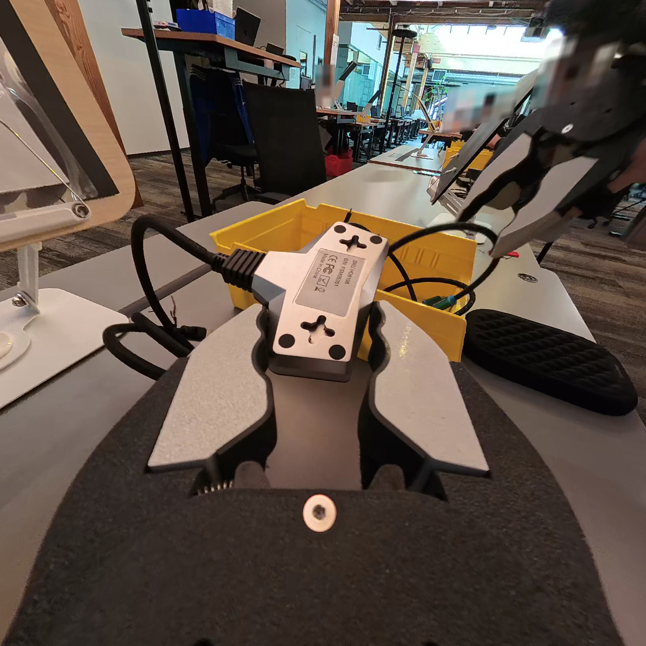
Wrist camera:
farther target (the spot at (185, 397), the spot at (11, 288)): the spot at (11, 288)
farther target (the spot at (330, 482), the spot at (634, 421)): the spot at (634, 421)
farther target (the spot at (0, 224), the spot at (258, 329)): the spot at (0, 224)
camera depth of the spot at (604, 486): 229 millimeters
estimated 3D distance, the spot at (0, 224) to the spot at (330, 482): 300 millimeters
